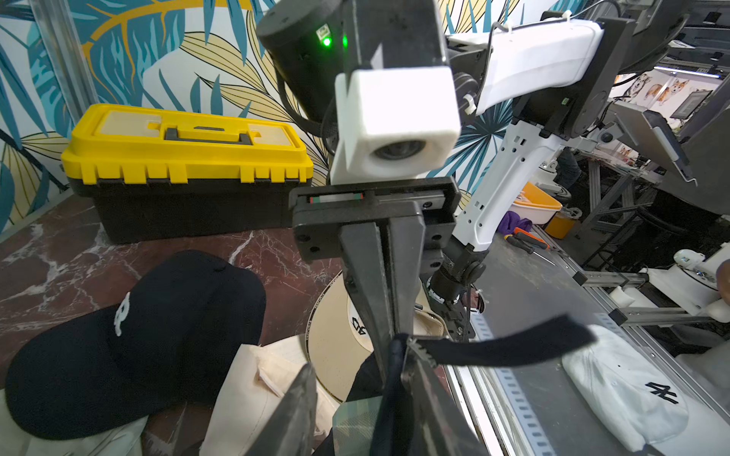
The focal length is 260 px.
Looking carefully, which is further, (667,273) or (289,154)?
(667,273)

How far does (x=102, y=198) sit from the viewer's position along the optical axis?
1.269 ft

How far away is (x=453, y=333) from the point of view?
47.7 centimetres

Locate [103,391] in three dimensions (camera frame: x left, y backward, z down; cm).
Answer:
(28.0, -27.3, 16.5)

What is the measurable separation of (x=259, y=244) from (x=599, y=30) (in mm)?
585

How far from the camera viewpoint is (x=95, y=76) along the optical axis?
20.68 inches

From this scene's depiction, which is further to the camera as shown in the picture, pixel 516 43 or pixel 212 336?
pixel 212 336

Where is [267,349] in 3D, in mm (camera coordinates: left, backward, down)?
(111, -293, 132)

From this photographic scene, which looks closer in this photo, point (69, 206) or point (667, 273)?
point (69, 206)

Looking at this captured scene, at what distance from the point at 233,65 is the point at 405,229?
0.599 metres

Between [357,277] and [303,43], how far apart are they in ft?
0.392

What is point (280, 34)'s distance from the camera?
0.436ft

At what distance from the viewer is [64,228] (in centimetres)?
44.3

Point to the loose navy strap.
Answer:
[506, 347]

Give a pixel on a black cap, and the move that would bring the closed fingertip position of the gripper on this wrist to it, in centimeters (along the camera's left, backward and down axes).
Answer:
(129, 336), offset (25.7, -18.4, 6.1)

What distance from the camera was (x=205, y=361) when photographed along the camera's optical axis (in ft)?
0.955

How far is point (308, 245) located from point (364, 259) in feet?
0.127

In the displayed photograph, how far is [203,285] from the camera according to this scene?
1.005 feet

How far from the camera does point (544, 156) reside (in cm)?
36.6
